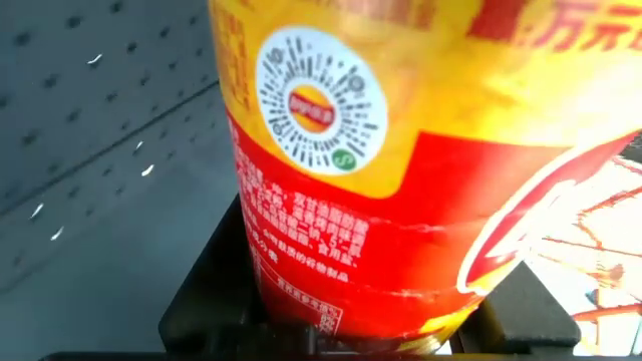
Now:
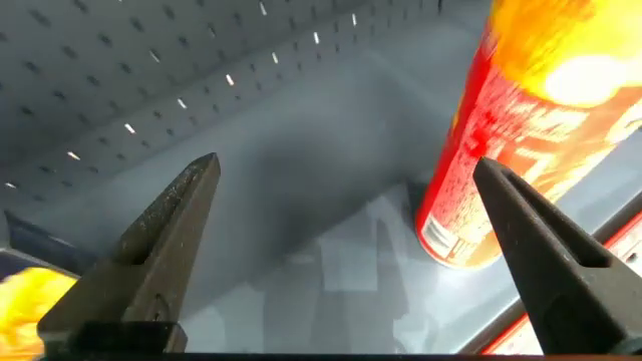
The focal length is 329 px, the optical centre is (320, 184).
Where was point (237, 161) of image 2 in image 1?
out of view
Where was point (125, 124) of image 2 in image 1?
out of view
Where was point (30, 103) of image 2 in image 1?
out of view
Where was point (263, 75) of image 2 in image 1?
[15, 248]
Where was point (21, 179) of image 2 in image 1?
out of view
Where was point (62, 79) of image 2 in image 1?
out of view
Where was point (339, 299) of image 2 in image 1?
out of view
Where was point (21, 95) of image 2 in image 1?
out of view
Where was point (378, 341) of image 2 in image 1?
out of view
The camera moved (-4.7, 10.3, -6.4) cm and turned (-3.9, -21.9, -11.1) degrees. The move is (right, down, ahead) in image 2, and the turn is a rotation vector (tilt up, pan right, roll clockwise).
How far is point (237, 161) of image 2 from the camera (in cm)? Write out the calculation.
Match in image 1: out of view, so can't triangulate
Depth by eye ~ 29.3 cm
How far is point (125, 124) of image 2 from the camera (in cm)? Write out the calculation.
Match in image 1: out of view, so can't triangulate
Depth by eye ~ 28.1 cm
